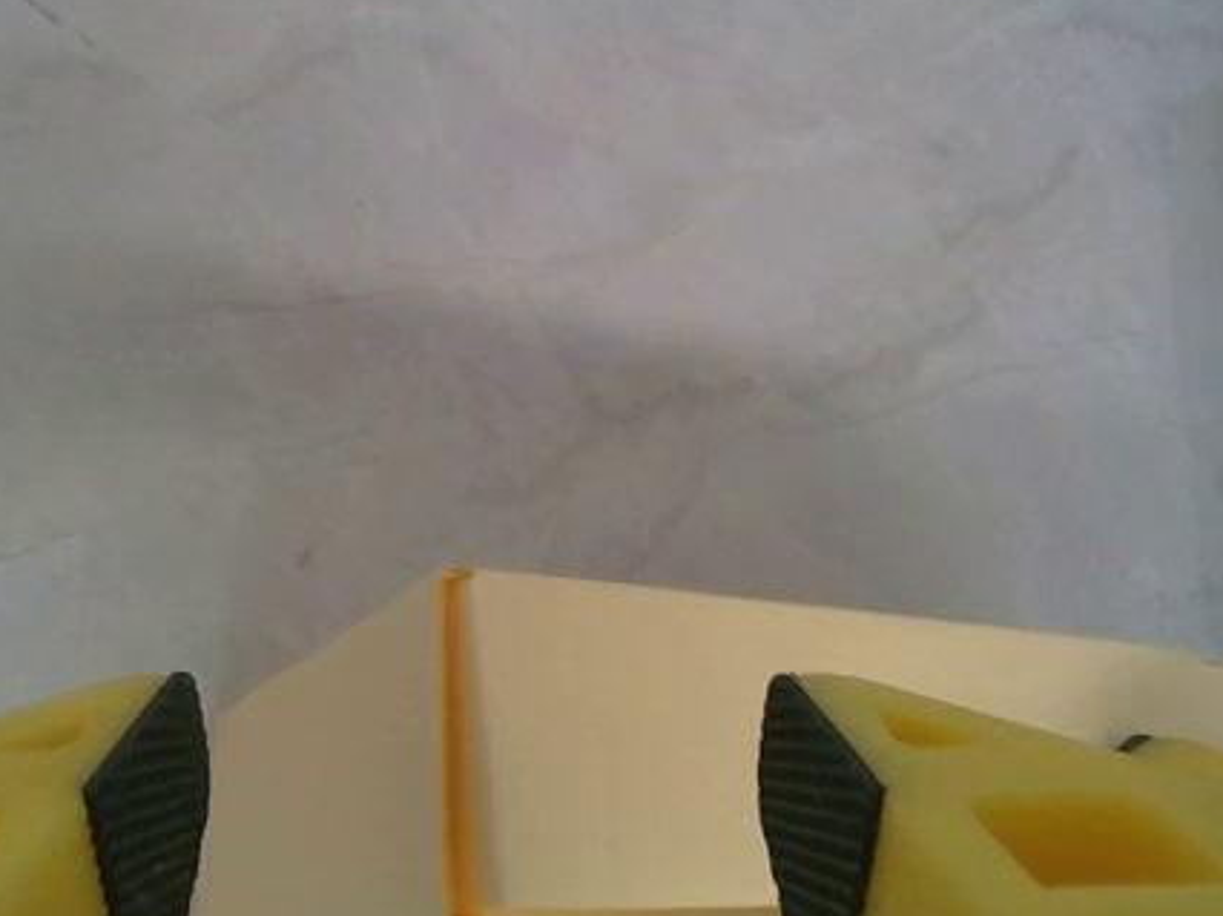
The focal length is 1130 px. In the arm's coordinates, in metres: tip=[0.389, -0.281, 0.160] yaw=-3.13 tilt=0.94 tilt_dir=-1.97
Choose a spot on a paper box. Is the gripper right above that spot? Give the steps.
Paper box: at (498, 791)
Spot straight below the gripper: (115, 748)
Error right in the picture ~ 0.020 m
Error up in the picture ~ -0.005 m
Picture right, in the arm's axes = (cos(yaw), sin(yaw)) = (cos(-3.13), sin(-3.13)) = (-1.000, -0.012)
Picture up, in the arm's axes = (-sin(yaw), cos(yaw)) = (0.012, -1.000)
Move = error right * picture right + error up * picture up = 0.020 * (-1.000, -0.012) + (-0.005) * (0.012, -1.000) = (-0.020, 0.005) m
New position = tip + move = (0.389, -0.281) + (-0.020, 0.005) = (0.369, -0.276) m
Distance to move = sqrt((-0.020)**2 + 0.005**2) = 0.021 m
Lined up (within 0.02 m)? 0.021 >= 0.02, so no
